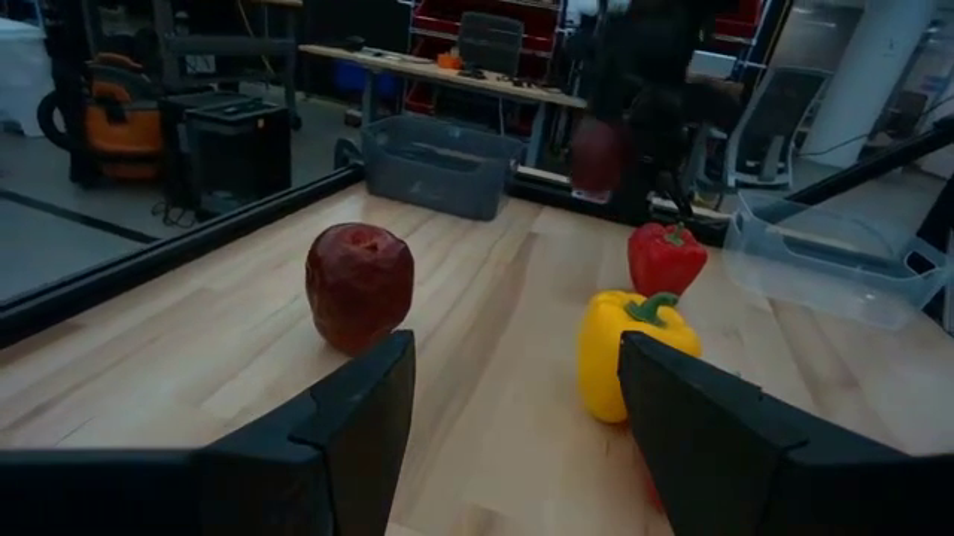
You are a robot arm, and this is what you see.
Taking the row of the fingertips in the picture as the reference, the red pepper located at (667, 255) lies above it.
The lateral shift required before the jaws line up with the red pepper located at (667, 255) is 15.9 centimetres right.
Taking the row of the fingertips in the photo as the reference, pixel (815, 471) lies below it.
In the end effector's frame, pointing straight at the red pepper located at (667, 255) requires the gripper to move down.
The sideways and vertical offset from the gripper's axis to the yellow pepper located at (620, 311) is 7.6 centimetres right and 7.0 centimetres down.
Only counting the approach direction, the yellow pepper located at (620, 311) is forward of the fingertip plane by 17.7 centimetres.
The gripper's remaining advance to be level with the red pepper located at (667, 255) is 32.3 centimetres.
